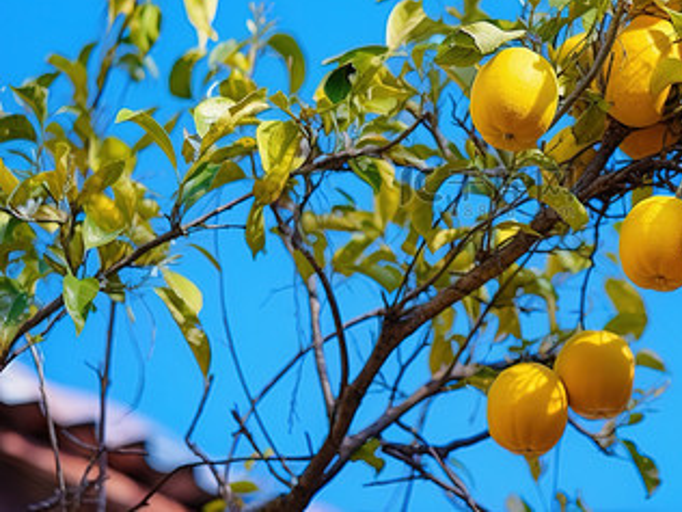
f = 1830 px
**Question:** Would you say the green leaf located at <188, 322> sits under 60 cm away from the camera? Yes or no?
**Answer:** no

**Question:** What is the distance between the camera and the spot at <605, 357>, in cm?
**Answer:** approximately 133.6 cm

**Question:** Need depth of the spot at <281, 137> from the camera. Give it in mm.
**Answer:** approximately 1332 mm

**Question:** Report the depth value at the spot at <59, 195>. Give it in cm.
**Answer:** approximately 141.8 cm

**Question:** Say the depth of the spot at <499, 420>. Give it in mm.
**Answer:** approximately 1324 mm

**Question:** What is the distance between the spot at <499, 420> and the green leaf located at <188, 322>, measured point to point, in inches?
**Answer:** approximately 10.4 in

